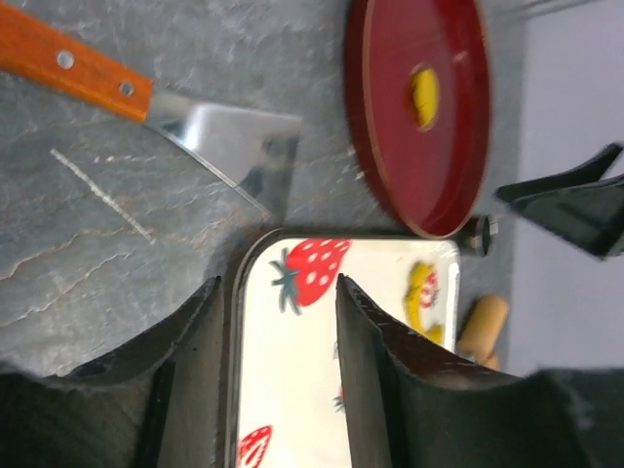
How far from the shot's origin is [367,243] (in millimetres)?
380

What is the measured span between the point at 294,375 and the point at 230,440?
74mm

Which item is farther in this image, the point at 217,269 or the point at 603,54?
the point at 603,54

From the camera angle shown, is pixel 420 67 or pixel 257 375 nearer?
pixel 257 375

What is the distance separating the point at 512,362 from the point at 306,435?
61.1cm

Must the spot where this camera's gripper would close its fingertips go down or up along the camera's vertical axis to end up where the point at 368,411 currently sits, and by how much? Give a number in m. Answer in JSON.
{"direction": "down", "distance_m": 0.018}

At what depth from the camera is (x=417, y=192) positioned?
0.46m

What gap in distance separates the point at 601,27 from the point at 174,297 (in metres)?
0.83

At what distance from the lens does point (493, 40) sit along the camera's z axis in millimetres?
633

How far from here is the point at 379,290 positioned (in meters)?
0.41

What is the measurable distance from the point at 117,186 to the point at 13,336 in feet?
0.28

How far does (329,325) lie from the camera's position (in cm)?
35.3

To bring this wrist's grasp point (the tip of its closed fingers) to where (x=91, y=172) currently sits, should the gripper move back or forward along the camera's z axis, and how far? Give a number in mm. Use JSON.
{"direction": "forward", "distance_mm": 54}

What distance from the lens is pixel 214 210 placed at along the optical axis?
0.26m

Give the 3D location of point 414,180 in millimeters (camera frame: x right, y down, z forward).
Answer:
(109, -57, 458)

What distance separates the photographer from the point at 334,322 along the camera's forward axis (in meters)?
0.36

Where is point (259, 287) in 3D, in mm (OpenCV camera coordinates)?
(-36, 36, 288)

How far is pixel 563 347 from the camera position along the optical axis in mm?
760

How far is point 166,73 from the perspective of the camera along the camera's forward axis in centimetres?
23.2

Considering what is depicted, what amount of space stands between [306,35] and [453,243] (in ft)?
1.08

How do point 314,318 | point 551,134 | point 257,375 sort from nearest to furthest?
point 257,375
point 314,318
point 551,134

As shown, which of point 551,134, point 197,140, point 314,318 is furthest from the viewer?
point 551,134

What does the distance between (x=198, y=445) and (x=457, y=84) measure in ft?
1.76

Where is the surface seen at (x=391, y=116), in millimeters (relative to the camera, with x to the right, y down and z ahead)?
(76, -114, 415)

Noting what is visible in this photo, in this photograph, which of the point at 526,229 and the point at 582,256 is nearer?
the point at 582,256

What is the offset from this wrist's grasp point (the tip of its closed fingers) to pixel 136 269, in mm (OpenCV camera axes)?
(-84, 0, 75)

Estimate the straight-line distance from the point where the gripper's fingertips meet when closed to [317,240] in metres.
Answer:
0.17
